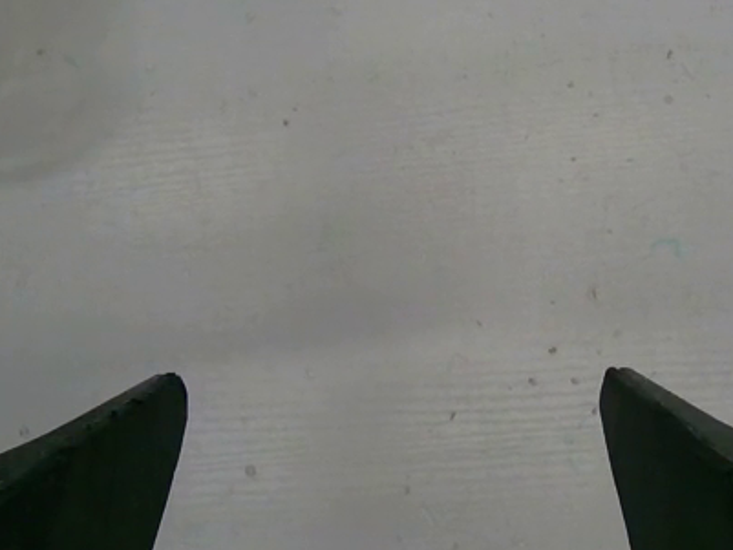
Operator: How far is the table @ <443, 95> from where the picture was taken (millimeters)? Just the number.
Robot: 290
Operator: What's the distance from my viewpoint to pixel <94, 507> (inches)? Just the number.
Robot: 4
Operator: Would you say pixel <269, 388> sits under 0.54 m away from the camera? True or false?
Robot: True.
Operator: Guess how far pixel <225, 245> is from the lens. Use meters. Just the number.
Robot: 0.30
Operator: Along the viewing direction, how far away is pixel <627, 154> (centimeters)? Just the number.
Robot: 29
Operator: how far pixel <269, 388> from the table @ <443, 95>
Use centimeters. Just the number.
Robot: 14
